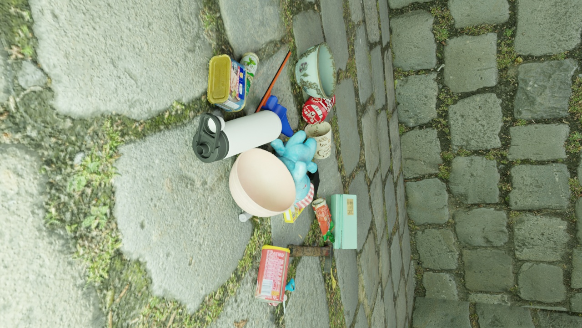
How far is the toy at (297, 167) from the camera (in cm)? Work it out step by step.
Edge pixels: (278, 138), (305, 206)
Actual size across the line of sight ≈ 17.0 cm
Size in pixels = √((305 - 278)² + (206 - 138)²) = 73 px
Focal length ≈ 420 px
Distance from the camera = focal length · actual size / size in pixels = 420 · 17.0 / 73 = 97.8 cm
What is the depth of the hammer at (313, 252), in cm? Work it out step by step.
Edge pixels: (289, 256), (332, 256)
Actual size across the line of sight ≈ 12.9 cm
Size in pixels = 332 - 289 = 43 px
Distance from the camera = focal length · actual size / size in pixels = 420 · 12.9 / 43 = 126.0 cm
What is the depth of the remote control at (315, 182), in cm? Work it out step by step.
Edge pixels: (310, 172), (316, 199)
Actual size across the line of sight ≈ 8.3 cm
Size in pixels = √((316 - 310)² + (199 - 172)²) = 28 px
Distance from the camera = focal length · actual size / size in pixels = 420 · 8.3 / 28 = 124.5 cm
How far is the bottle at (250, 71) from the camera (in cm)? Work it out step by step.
Edge pixels: (257, 56), (245, 94)
Actual size across the line of sight ≈ 8.6 cm
Size in pixels = √((257 - 245)² + (94 - 56)²) = 40 px
Distance from the camera = focal length · actual size / size in pixels = 420 · 8.6 / 40 = 90.3 cm
